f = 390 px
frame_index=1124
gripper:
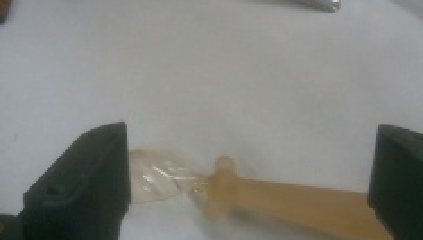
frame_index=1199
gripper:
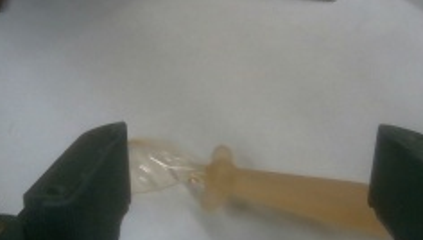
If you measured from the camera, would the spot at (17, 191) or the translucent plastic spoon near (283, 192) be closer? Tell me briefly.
The translucent plastic spoon near (283, 192), by the look of it.
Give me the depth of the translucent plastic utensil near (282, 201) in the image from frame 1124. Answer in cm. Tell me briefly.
The translucent plastic utensil near (282, 201) in the image from frame 1124 sits about 15.0 centimetres away.
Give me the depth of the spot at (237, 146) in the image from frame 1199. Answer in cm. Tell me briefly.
Approximately 17.4 centimetres.
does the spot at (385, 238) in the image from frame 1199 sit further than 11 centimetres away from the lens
Yep
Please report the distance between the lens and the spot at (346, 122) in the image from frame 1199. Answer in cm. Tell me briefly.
Estimated at 17.3 centimetres.
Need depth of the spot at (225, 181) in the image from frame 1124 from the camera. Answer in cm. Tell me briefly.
Roughly 15.5 centimetres.
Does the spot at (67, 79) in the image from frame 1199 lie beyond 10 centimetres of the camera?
Yep
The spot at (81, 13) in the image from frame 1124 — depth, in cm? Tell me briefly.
It's about 23.1 centimetres away.
